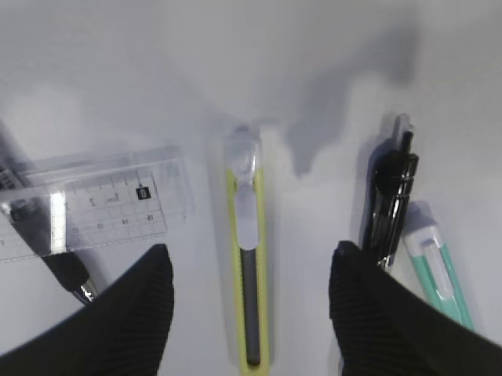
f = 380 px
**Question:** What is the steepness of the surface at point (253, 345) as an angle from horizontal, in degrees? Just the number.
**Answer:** 6

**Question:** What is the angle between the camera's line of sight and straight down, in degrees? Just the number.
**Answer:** 23

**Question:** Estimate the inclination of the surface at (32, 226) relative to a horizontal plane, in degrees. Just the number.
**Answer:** 4

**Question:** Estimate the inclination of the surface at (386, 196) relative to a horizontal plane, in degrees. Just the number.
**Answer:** 24

